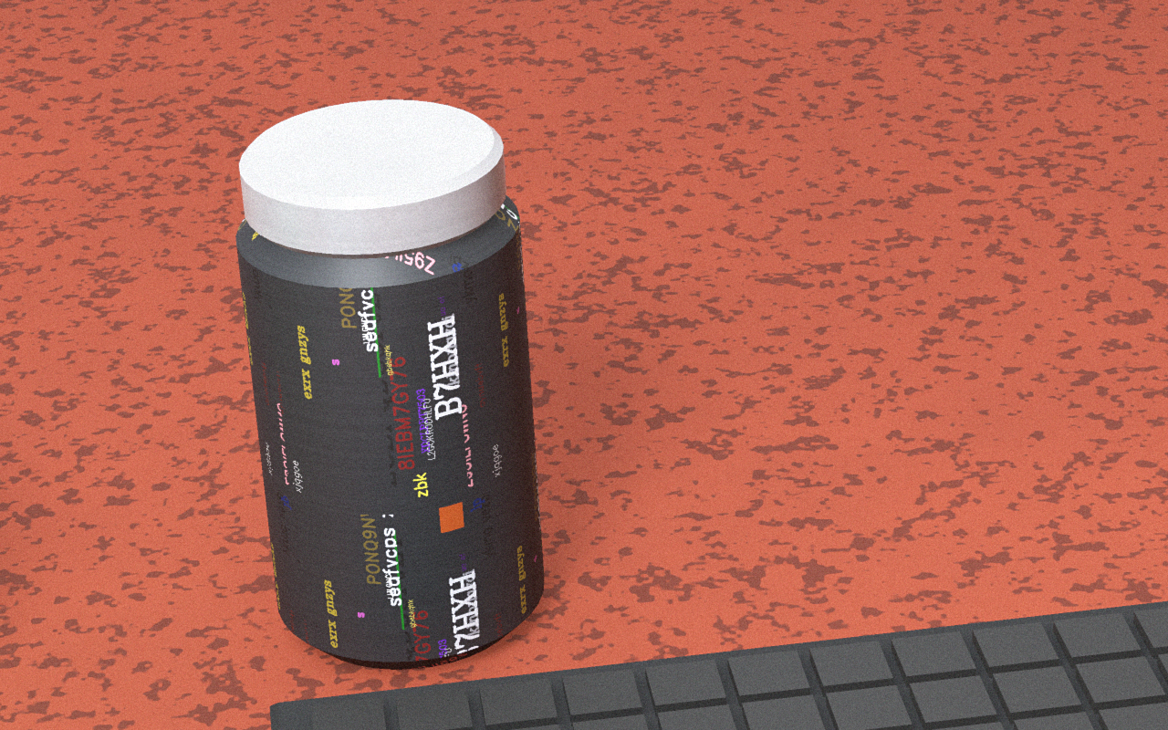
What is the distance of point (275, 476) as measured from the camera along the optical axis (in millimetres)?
728

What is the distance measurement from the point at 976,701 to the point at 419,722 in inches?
4.87

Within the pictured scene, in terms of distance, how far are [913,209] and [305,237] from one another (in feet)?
1.05

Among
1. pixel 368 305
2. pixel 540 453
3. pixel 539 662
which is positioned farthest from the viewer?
pixel 540 453

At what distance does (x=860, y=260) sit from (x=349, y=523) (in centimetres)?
26.3

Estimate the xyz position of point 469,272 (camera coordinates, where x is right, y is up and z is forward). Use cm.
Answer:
(-2.6, 2.1, 69.7)

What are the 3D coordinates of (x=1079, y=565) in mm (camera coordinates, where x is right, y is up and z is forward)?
(123, -50, 768)

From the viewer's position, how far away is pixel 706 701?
2.272 feet

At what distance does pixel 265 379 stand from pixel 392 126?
0.215 feet

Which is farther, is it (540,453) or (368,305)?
(540,453)

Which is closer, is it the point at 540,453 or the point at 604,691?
the point at 604,691

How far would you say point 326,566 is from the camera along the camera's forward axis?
0.73 meters

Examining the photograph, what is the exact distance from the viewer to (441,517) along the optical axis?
0.72m

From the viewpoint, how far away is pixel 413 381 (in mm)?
701

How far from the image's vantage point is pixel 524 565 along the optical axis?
74.2 cm

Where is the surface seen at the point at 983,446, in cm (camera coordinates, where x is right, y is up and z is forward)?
(10.6, -2.2, 82.5)

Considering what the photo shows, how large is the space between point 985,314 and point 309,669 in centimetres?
25.2

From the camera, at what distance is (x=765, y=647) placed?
28.19 inches

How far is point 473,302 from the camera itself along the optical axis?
70.0 centimetres

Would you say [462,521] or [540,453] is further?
[540,453]

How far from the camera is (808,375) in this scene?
2.844 ft

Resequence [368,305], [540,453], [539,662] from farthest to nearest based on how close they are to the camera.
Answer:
[540,453]
[539,662]
[368,305]

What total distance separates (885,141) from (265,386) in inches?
13.76
